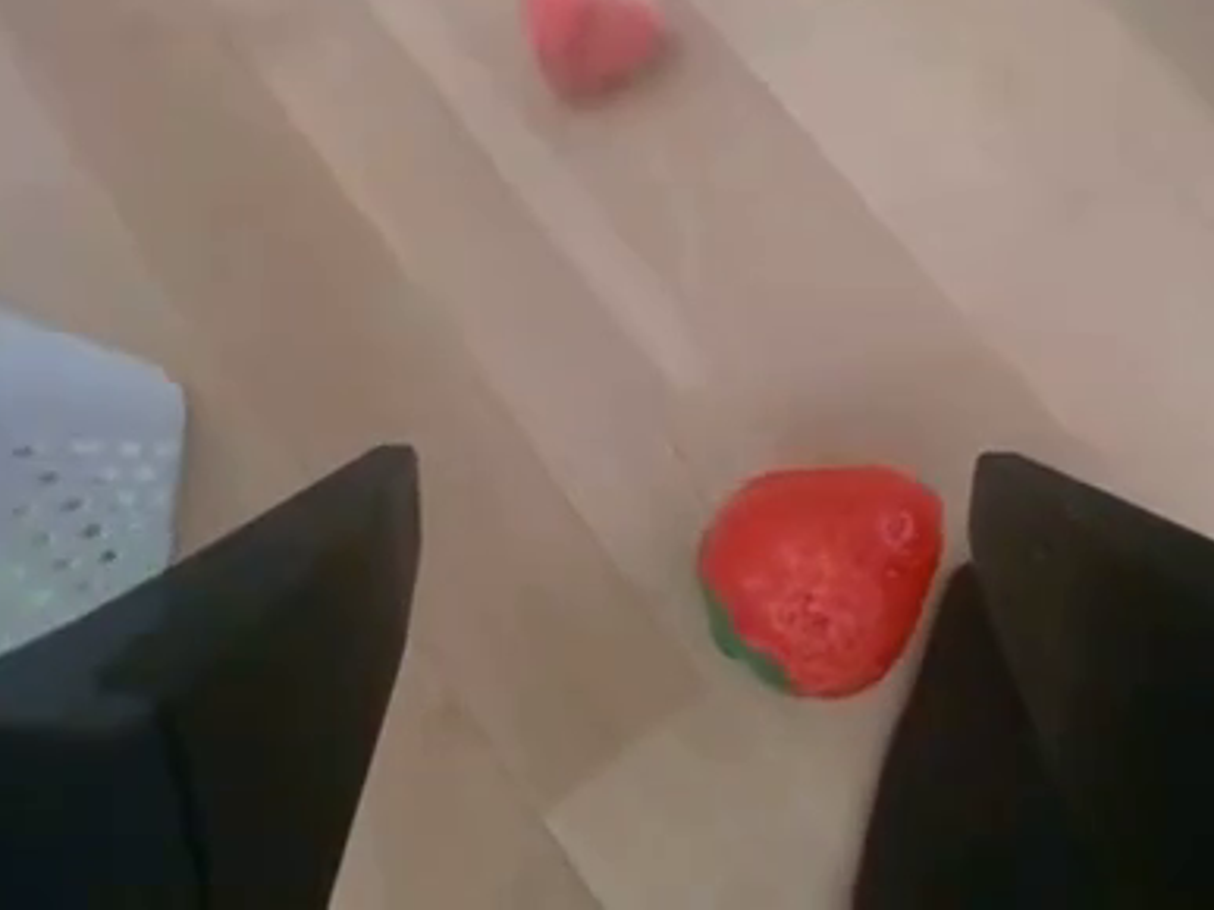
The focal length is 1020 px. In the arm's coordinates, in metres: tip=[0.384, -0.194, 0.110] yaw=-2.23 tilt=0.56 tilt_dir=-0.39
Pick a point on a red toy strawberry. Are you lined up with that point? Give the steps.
Red toy strawberry: pixel (820, 553)
Where the gripper would land: (743, 513)
Offset right in the image ≈ 0.015 m
Offset up in the image ≈ -0.008 m
Image right, in the arm's axes = (cos(yaw), sin(yaw)) = (cos(-2.23), sin(-2.23)) = (-0.612, -0.790)
Image up, in the arm's axes = (-sin(yaw), cos(yaw)) = (0.790, -0.612)
Move = offset right × image right + offset up × image up = 0.015 × (-0.612, -0.790) + (-0.008) × (0.790, -0.612) = (-0.015, -0.007) m
New position = tip + move = (0.384, -0.194) + (-0.015, -0.007) = (0.369, -0.201) m
Length of the move = √((-0.015)² + (-0.007)²) = 0.017 m
Lined up (within 0.02 m)? 0.017 < 0.02, so yes
